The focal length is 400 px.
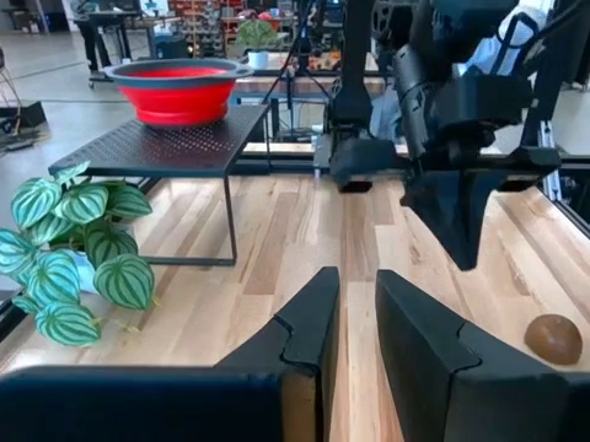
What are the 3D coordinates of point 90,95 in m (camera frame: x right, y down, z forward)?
(-2.705, -1.671, 5.472)

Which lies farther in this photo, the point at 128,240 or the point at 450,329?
the point at 128,240

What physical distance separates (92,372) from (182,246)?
57.1 centimetres

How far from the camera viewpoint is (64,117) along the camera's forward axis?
15.357 feet

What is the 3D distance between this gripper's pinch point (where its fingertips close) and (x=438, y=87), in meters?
0.267

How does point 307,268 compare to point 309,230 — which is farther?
point 309,230

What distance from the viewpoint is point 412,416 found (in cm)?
7.5

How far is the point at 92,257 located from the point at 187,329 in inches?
4.87

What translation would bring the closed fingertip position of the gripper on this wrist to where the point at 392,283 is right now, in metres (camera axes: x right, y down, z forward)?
(0.005, -0.005, -0.014)

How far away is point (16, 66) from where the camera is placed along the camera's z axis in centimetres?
541.0

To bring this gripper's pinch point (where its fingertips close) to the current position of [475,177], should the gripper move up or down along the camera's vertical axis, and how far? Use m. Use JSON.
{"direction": "up", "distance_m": 0.054}

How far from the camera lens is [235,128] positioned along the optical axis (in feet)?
2.033

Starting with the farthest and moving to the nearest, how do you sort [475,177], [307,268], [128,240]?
[307,268] → [128,240] → [475,177]

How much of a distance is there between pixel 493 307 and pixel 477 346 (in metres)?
0.440

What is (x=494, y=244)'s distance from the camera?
0.560m

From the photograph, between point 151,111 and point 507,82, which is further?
point 151,111

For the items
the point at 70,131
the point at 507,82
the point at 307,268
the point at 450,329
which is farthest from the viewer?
the point at 70,131

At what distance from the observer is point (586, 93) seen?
4.600 meters

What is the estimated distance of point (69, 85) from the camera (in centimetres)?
551.1

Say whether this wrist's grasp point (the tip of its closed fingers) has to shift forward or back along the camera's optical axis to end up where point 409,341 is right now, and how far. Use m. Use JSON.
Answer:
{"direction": "back", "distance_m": 0.033}

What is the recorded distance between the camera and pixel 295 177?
0.799 m

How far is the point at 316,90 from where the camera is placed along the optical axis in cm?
181.0

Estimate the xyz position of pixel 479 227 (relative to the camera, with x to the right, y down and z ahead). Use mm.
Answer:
(147, 5, 306)

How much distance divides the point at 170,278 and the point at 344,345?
247 mm

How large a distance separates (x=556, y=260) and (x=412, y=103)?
0.356 meters

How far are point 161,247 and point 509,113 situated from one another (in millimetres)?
481

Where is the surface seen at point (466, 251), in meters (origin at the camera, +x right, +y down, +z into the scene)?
(0.133, 0.023, 0.300)
